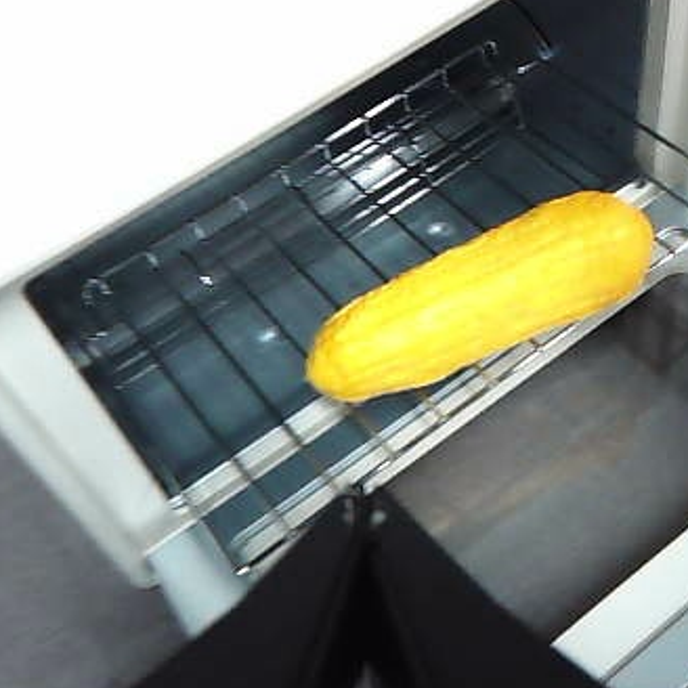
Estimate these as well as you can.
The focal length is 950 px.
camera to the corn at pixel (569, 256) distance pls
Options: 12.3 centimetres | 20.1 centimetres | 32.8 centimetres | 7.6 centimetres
32.8 centimetres
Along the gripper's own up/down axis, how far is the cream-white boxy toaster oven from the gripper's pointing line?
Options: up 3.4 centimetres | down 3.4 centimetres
up 3.4 centimetres
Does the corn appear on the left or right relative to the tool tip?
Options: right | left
right
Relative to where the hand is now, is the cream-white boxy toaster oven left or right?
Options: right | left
left
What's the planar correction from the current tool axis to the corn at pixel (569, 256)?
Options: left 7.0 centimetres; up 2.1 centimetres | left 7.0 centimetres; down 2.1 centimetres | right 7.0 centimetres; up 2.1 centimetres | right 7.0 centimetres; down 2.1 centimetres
right 7.0 centimetres; down 2.1 centimetres
